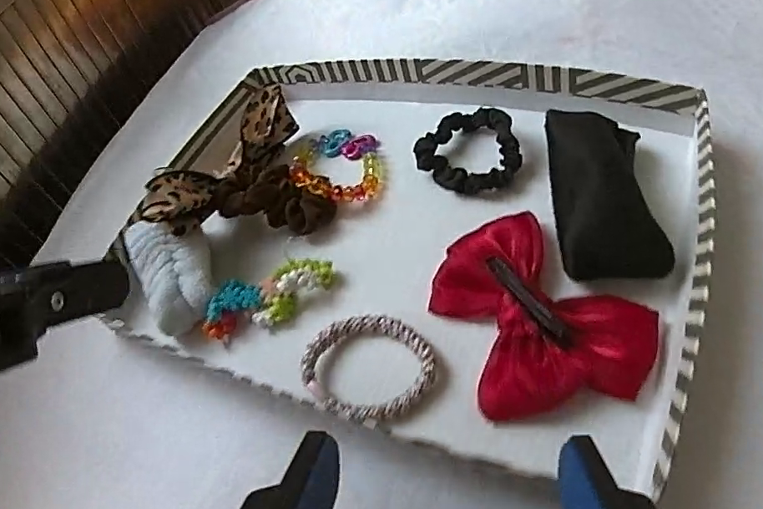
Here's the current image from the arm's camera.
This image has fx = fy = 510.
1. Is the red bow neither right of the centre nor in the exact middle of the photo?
no
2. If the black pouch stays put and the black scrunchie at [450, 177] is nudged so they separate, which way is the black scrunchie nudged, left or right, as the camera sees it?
left
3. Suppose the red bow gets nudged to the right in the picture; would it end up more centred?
no
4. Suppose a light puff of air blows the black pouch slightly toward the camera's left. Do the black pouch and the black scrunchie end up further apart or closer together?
closer together
